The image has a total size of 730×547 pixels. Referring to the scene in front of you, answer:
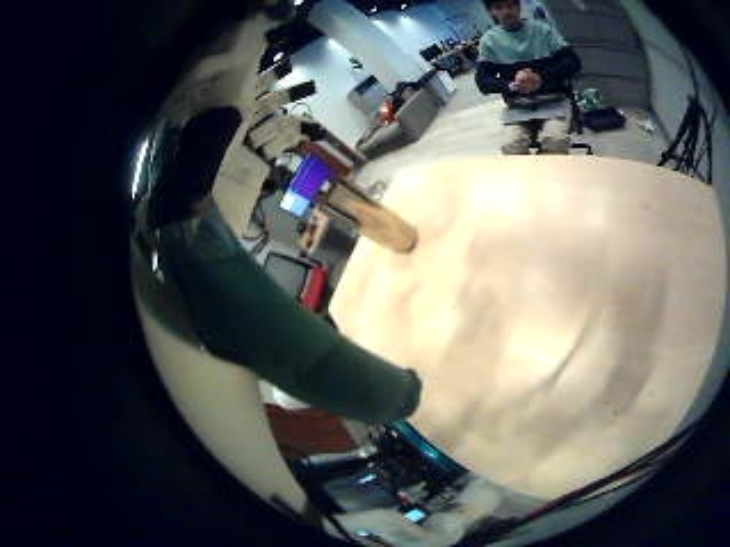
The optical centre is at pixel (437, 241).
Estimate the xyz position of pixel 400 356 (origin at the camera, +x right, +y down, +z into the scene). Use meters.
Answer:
(-0.097, 0.296, 0.380)

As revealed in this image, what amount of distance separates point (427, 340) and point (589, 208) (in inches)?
18.08

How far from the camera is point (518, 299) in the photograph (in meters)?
0.296

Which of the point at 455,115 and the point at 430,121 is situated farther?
the point at 430,121

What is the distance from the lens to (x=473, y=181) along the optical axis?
497 mm

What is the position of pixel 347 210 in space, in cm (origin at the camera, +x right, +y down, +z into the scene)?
(-20.4, -6.8, 35.6)

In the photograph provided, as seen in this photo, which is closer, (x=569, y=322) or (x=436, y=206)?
(x=569, y=322)

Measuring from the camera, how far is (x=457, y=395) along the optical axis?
26.8 cm

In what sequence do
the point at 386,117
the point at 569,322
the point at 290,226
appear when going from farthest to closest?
1. the point at 386,117
2. the point at 290,226
3. the point at 569,322

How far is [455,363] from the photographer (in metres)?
0.306

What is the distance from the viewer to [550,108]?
0.607 m

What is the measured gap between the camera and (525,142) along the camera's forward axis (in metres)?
0.701

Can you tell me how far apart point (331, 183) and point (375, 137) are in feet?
10.356

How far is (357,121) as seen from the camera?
3.151 m

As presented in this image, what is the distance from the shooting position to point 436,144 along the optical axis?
2.126m

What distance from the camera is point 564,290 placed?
25.5 centimetres

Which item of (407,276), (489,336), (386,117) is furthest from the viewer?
(386,117)

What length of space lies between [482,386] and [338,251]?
2507mm

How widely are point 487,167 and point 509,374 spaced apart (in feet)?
1.735

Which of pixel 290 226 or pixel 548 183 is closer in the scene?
pixel 548 183

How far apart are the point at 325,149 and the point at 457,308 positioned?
403.2 centimetres

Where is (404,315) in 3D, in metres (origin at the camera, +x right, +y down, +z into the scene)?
(-0.089, 0.199, 0.429)

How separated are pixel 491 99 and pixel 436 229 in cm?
261.4
